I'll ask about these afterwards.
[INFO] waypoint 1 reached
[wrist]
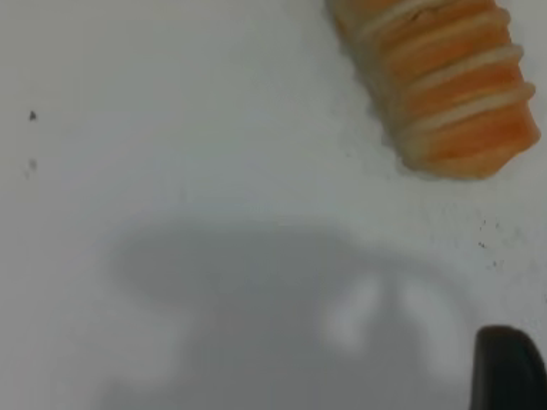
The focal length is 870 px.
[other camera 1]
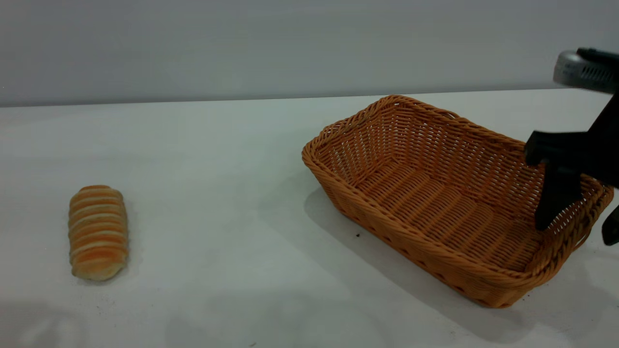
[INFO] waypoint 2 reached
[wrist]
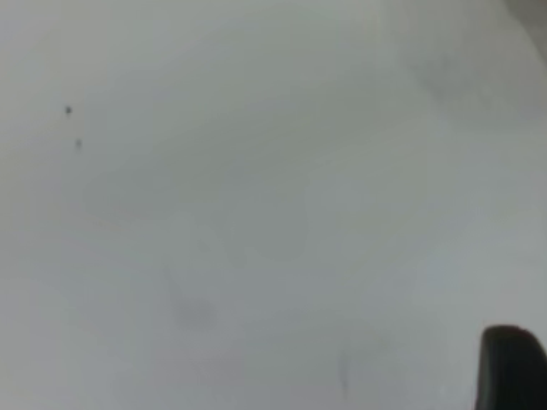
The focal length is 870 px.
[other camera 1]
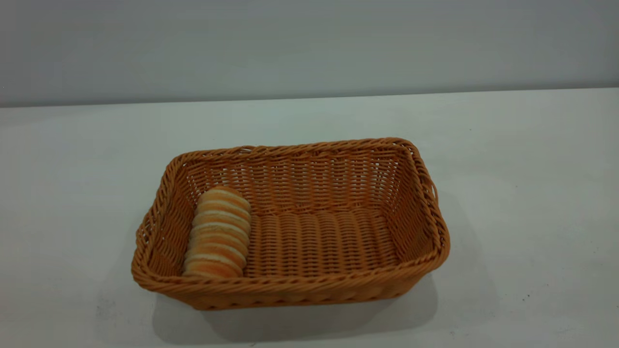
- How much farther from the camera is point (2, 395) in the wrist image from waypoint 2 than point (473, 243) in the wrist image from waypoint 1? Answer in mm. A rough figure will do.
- 84 millimetres
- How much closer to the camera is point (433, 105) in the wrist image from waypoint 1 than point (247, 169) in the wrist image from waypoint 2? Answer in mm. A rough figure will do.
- 148 millimetres
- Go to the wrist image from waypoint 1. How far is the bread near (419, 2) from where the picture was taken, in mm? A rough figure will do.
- 306 millimetres
